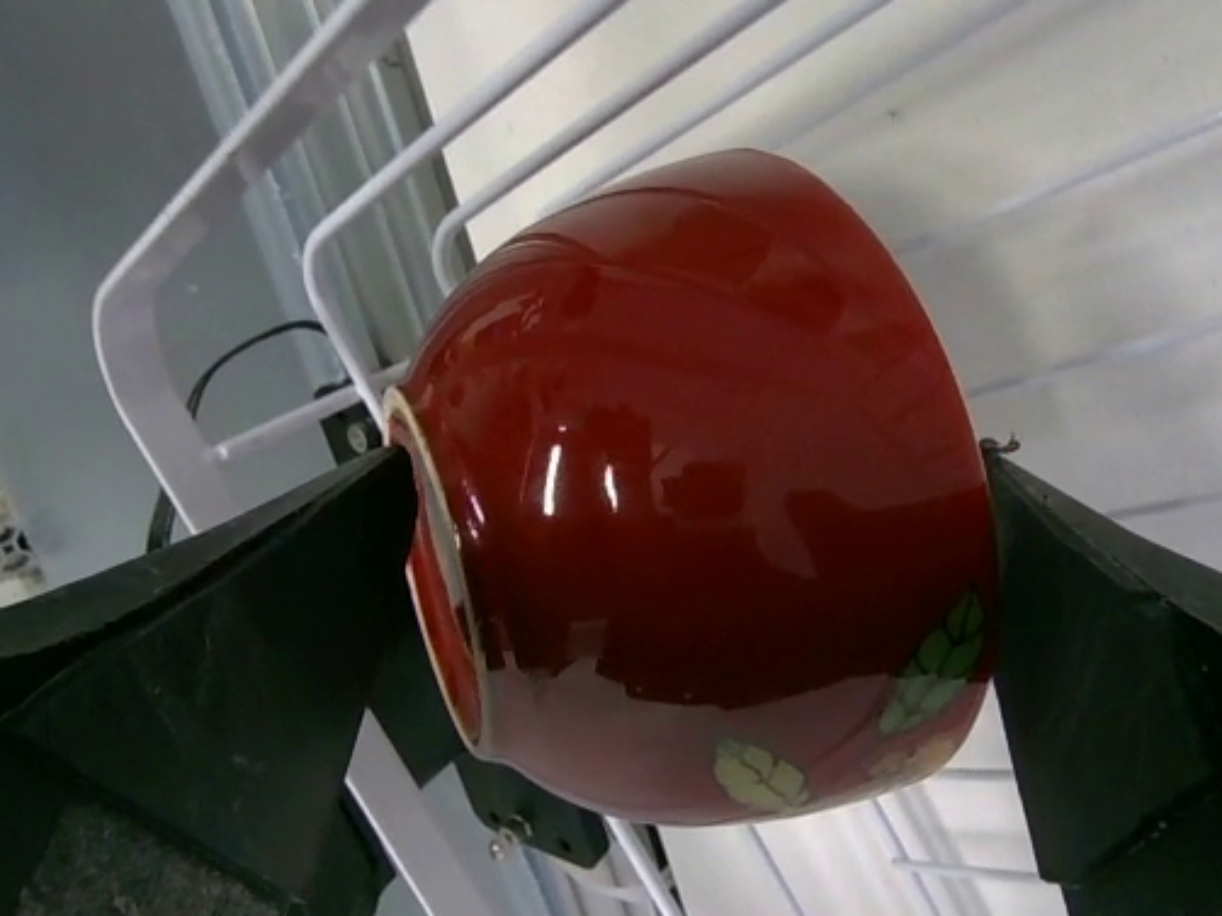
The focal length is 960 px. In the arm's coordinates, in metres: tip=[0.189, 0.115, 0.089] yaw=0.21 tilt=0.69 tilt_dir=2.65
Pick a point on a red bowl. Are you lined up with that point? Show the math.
Red bowl: at (705, 577)
Spot straight below the gripper: (889, 306)
Error right in the image: about 0.023 m (as if seen from straight overhead; perspective puts the point's pixel left of the landing spot)
Error up in the image: about 0.008 m (as if seen from straight overhead; perspective puts the point's pixel below the landing spot)
Image right, in the arm's axes = (cos(yaw), sin(yaw)) = (cos(0.21), sin(0.21)) = (0.978, 0.208)
Image up, in the arm's axes = (-sin(yaw), cos(yaw)) = (-0.208, 0.978)
Move = error right * image right + error up * image up = 0.023 * (0.978, 0.208) + 0.008 * (-0.208, 0.978) = (0.021, 0.013) m
Target = tip + move = (0.189, 0.115) + (0.021, 0.013) = (0.210, 0.128) m
Length of the move = sqrt(0.021^2 + 0.013^2) = 0.025 m
Lined up (within 0.02 m)? 0.025 >= 0.02, so no
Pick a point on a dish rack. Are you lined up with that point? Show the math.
Dish rack: at (1126, 268)
Spot straight below the gripper: (889, 306)
Error right in the image: about 0.047 m
Error up in the image: about 0.019 m
Image right, in the arm's axes = (cos(yaw), sin(yaw)) = (cos(0.21), sin(0.21)) = (0.978, 0.208)
Image up, in the arm's axes = (-sin(yaw), cos(yaw)) = (-0.208, 0.978)
Move = error right * image right + error up * image up = 0.047 * (0.978, 0.208) + 0.019 * (-0.208, 0.978) = (0.042, 0.028) m
Target = tip + move = (0.189, 0.115) + (0.042, 0.028) = (0.231, 0.143) m
Length of the move = sqrt(0.042^2 + 0.028^2) = 0.050 m
Lined up (within 0.02 m)? 0.050 >= 0.02, so no
